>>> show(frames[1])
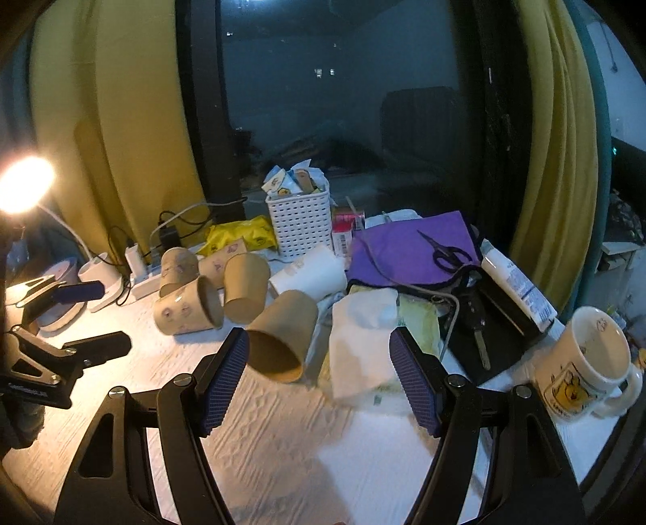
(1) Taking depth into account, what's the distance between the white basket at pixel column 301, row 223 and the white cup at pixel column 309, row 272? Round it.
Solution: about 12 cm
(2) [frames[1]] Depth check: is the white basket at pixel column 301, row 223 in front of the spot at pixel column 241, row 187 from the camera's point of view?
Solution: yes
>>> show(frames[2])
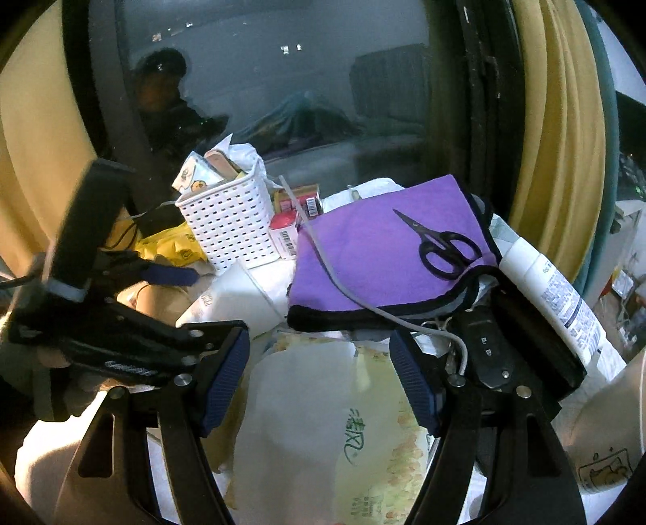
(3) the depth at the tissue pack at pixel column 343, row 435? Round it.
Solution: about 10 cm
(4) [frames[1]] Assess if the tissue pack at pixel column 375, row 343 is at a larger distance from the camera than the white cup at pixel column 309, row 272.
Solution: no
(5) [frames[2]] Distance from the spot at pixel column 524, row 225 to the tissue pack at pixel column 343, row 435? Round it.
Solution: about 80 cm
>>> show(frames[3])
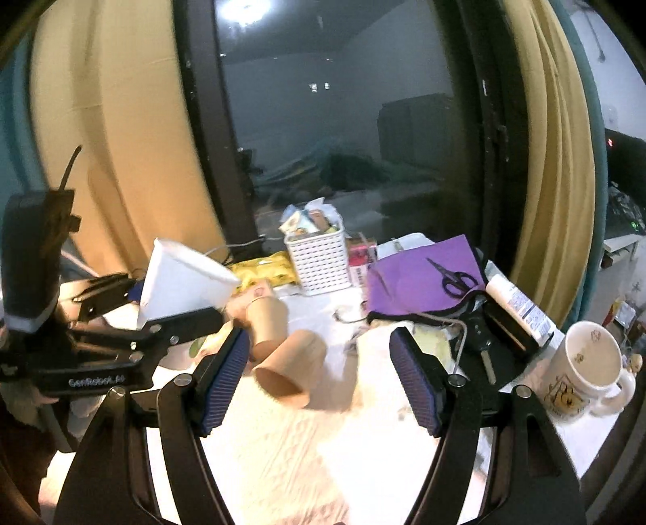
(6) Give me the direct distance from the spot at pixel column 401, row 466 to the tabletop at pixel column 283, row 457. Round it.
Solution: about 13 cm
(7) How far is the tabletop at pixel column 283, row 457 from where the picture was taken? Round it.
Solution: about 21 cm
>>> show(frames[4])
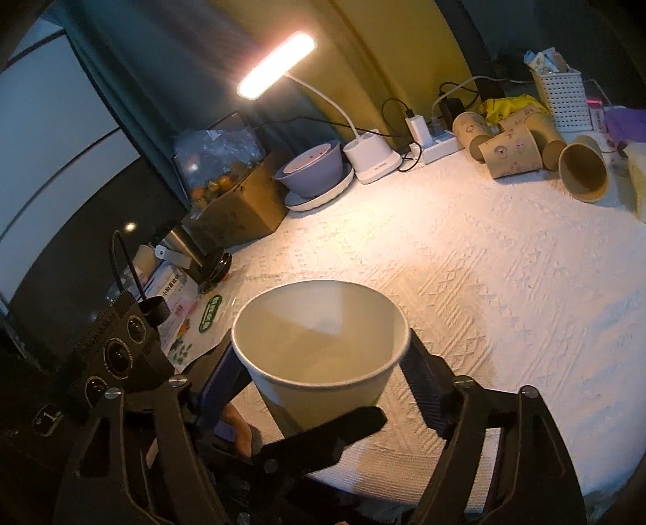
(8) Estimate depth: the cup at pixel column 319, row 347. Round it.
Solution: about 13 cm
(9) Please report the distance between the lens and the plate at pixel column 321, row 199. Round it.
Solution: about 50 cm
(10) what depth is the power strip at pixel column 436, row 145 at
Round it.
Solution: about 39 cm
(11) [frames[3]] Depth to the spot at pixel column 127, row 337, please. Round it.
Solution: about 10 cm
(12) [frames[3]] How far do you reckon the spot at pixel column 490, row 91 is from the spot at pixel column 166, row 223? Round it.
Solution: about 98 cm
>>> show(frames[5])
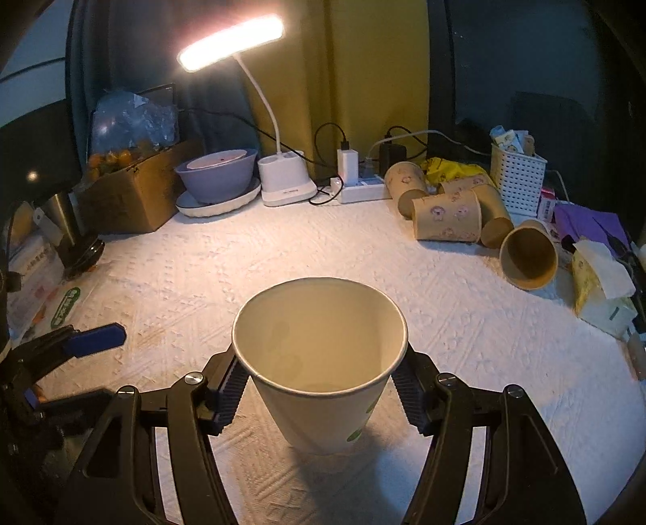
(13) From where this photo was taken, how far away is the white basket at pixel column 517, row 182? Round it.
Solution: about 32 cm
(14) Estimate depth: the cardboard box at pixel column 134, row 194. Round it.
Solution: about 33 cm
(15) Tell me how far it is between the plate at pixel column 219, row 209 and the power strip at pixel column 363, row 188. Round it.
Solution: about 25 cm
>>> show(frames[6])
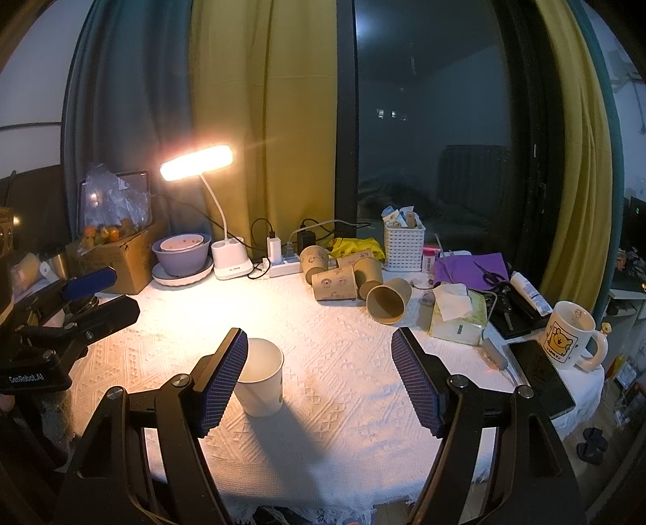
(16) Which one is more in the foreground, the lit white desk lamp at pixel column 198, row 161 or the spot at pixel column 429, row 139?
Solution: the lit white desk lamp at pixel column 198, row 161
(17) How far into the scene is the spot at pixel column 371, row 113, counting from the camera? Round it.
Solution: about 61 cm
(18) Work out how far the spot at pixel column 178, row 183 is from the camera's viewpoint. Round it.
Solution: about 59 cm
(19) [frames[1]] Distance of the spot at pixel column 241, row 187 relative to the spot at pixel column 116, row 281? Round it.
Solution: about 35 cm
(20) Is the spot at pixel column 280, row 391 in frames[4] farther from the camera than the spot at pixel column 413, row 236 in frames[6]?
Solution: no
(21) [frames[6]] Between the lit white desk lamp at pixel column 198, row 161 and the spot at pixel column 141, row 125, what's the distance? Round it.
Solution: about 34 cm
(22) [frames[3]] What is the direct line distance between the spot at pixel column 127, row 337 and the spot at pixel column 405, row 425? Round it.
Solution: about 26 cm
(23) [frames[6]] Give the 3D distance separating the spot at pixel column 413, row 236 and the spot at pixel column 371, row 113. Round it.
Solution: about 38 cm
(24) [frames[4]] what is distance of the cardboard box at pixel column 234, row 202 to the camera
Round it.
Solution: about 49 cm
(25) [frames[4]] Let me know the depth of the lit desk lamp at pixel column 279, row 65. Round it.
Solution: about 30 cm
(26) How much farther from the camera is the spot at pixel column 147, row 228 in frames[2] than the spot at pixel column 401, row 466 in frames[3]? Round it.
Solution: 18 cm
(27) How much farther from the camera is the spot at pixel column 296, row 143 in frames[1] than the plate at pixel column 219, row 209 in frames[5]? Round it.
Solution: 10 cm
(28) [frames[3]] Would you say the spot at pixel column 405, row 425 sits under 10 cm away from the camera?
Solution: no
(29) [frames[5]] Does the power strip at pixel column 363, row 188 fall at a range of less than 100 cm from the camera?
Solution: yes
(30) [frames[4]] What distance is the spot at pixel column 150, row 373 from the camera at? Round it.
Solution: about 11 cm
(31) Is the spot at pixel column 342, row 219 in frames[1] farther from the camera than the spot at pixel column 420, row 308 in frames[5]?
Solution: yes
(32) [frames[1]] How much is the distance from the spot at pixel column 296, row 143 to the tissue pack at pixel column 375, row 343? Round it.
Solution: about 46 cm
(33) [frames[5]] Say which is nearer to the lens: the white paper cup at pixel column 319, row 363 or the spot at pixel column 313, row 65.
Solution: the white paper cup at pixel column 319, row 363
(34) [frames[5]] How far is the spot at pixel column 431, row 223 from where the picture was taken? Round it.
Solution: about 28 cm
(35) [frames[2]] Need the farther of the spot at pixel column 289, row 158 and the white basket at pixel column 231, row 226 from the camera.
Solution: the spot at pixel column 289, row 158
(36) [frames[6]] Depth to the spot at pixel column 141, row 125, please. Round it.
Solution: about 49 cm
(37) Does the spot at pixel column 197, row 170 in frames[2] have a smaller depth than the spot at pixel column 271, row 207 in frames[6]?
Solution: yes
